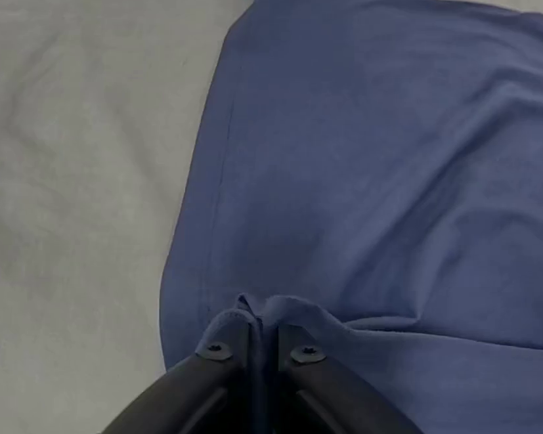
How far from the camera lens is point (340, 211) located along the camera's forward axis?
0.666ft

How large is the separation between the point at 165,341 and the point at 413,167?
0.566 ft

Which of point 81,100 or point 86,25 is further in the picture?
point 86,25

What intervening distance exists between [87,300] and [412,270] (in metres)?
0.163

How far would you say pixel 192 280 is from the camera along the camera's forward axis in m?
0.177

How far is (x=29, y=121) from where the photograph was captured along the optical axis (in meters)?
0.231

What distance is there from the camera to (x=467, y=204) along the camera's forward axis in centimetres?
20.6

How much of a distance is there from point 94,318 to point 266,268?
3.44 inches

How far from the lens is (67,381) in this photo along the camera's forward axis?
148 millimetres

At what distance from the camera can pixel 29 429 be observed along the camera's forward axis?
0.132m

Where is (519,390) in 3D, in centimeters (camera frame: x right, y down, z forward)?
(11.8, 8.8, 14.4)

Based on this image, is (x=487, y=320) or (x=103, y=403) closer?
(x=103, y=403)

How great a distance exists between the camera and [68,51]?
11.09 inches

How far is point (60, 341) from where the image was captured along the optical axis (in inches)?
6.18

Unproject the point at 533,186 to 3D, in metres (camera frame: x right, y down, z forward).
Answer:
(0.180, -0.015, 0.217)

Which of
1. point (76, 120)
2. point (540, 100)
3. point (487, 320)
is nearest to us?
point (487, 320)

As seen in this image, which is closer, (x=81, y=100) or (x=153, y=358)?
(x=153, y=358)

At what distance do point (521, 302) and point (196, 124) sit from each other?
22.5cm

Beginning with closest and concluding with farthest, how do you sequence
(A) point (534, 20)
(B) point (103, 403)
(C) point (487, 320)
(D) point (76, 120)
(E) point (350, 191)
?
(B) point (103, 403)
(C) point (487, 320)
(E) point (350, 191)
(D) point (76, 120)
(A) point (534, 20)

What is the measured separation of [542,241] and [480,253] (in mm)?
52

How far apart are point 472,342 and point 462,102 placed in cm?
18.6

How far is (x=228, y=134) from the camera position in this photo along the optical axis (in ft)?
0.755

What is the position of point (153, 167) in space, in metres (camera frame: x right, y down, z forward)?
(-0.070, -0.028, 0.215)
